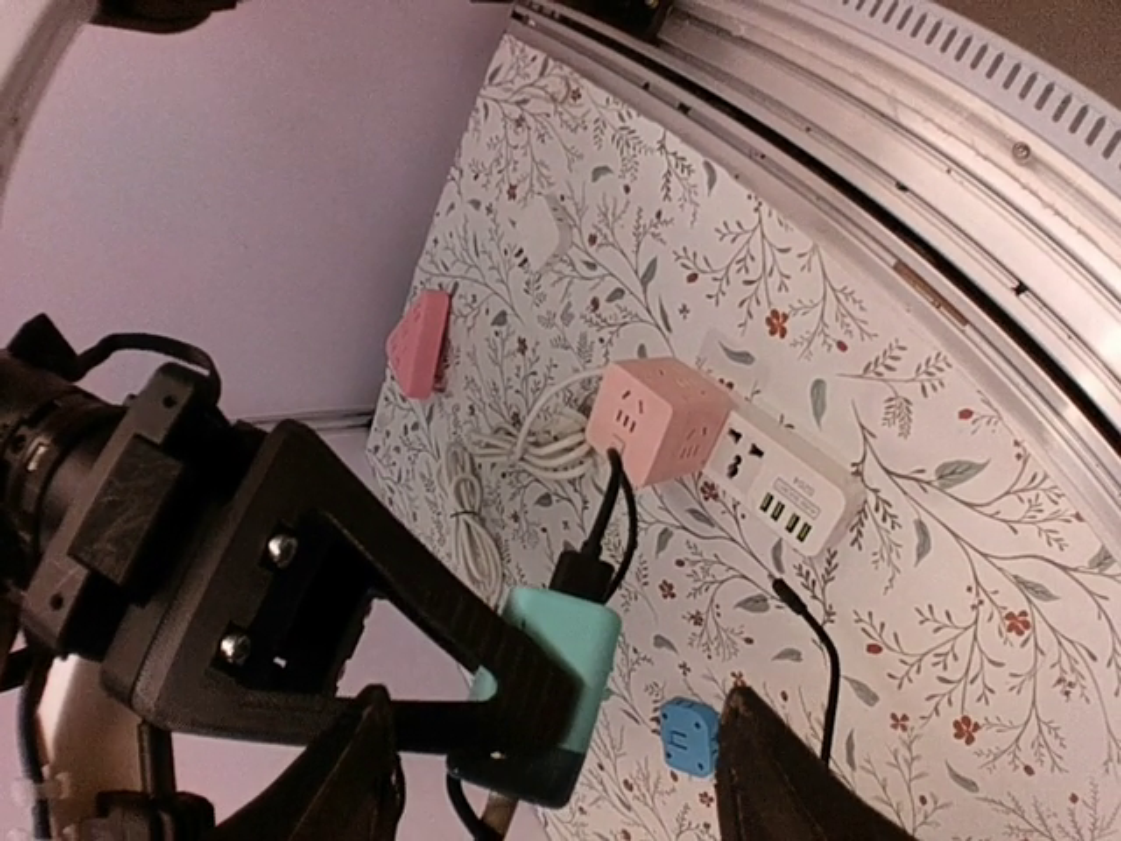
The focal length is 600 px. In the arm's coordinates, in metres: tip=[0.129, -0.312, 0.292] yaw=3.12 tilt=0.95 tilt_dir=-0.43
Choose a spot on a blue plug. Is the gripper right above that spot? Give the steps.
Blue plug: at (690, 722)
Spot straight below the gripper: (976, 476)
Offset right in the image ~ -0.180 m
Offset up in the image ~ -0.228 m
Image right, in the arm's axes = (cos(yaw), sin(yaw)) = (cos(3.12), sin(3.12)) = (-1.000, 0.022)
Image up, in the arm's axes = (-sin(yaw), cos(yaw)) = (-0.022, -1.000)
Move = offset right * image right + offset up * image up = -0.180 * (-1.000, 0.022) + (-0.228) * (-0.022, -1.000) = (0.185, 0.224) m
New position = tip + move = (0.129, -0.312) + (0.185, 0.224) = (0.314, -0.088) m
Distance to move = sqrt(0.185**2 + 0.224**2) = 0.291 m
Lined up (within 0.02 m)? 0.291 >= 0.02, so no
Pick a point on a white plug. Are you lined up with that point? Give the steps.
White plug: at (764, 465)
Spot straight below the gripper: (976, 476)
Offset right in the image ~ -0.127 m
Offset up in the image ~ -0.006 m
Image right, in the arm's axes = (cos(yaw), sin(yaw)) = (cos(3.12), sin(3.12)) = (-1.000, 0.022)
Image up, in the arm's axes = (-sin(yaw), cos(yaw)) = (-0.022, -1.000)
Move = offset right * image right + offset up * image up = -0.127 * (-1.000, 0.022) + (-0.006) * (-0.022, -1.000) = (0.127, 0.003) m
New position = tip + move = (0.129, -0.312) + (0.127, 0.003) = (0.256, -0.309) m
Distance to move = sqrt(0.127**2 + 0.003**2) = 0.127 m
Lined up (within 0.02 m)? 0.127 >= 0.02, so no
